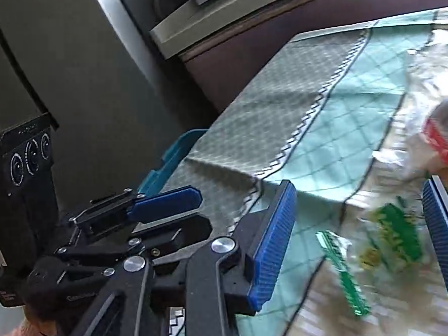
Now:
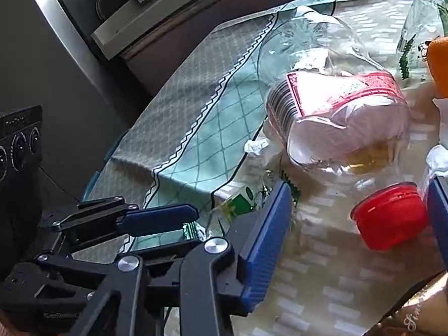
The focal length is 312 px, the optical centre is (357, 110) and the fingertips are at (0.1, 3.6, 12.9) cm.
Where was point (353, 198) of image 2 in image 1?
out of view
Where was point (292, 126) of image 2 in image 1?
out of view
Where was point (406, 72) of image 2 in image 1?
out of view
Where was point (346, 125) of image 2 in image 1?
out of view
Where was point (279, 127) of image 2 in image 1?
[447, 139]
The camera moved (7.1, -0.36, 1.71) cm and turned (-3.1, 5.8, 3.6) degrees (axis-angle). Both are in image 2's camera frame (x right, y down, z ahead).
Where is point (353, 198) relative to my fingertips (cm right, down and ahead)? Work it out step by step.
In image 1: out of view, so can't triangulate
Depth: about 15.7 cm
Right of the camera: about -0.2 cm
Down from the camera: about 4.6 cm
Offset = (right, down, depth) - fingertips = (-0.2, 4.6, 15.7) - (0.1, 3.6, 12.9) = (-0.3, 1.0, 2.8) cm
Between the fingers? no
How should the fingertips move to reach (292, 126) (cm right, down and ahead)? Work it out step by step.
In image 1: out of view, so can't triangulate
Depth: about 13.8 cm
Right of the camera = (x - centre x) * depth / focal length = (292 - 357) * 13.8 / 312 = -2.9 cm
Down from the camera = (y - centre y) * depth / focal length = (126 - 110) * 13.8 / 312 = 0.7 cm
Offset = (right, down, depth) - fingertips = (-2.9, 0.7, 13.8) - (0.1, 3.6, 12.9) = (-3.0, -2.9, 0.9) cm
Between the fingers? no
